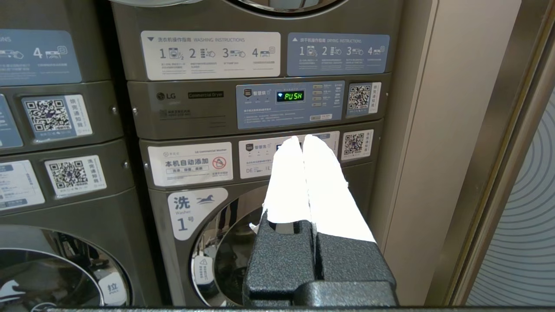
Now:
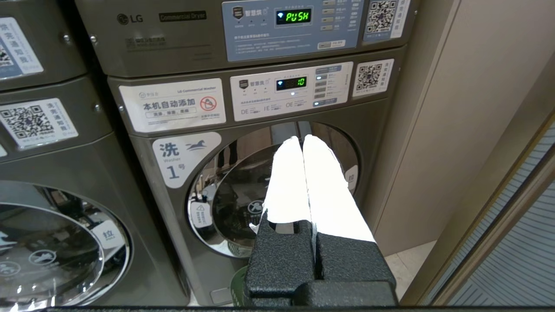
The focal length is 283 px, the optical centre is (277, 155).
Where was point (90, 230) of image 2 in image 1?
[96, 282]
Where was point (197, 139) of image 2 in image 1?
[206, 194]
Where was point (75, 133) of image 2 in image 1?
[104, 185]
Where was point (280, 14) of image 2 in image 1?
[280, 94]
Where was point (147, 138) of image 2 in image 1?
[164, 192]
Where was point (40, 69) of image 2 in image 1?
[90, 132]
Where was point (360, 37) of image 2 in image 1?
[344, 112]
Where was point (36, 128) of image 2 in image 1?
[74, 180]
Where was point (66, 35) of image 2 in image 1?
[114, 108]
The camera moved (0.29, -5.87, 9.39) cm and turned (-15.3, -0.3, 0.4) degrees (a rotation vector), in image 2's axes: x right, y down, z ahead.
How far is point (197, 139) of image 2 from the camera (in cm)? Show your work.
Same point in image 1: (206, 194)
Lens distortion: small
Corrected for the turn = (206, 194) rotated by (15.3, 0.3, -0.4) degrees = (208, 118)
Shift in y = 118 - 139 = -21 px
Pixels from centre = 118 - 155 = -37 px
Depth = (focal length * move down - pixels from centre * move ahead) / shift = (283 * (-5.87) - (-37) * 9.39) / (-21) = (-1661.21 - (-347.43)) / (-21) = -1313.78 / (-21) = 62.6 cm
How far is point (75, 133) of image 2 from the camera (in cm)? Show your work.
Same point in image 1: (104, 185)
Lens distortion: small
Corrected for the turn = (104, 185) rotated by (15.3, 0.3, -0.4) degrees = (105, 110)
Shift in x = 105 - 75 = 30 px
Pixels from centre = 105 - 277 = -172 px
Depth = (focal length * move right - pixels from centre * move ahead) / shift = (283 * 0.29 - (-172) * 9.39) / 30 = (82.07 - (-1615.08)) / 30 = 1697.15 / 30 = 56.6 cm
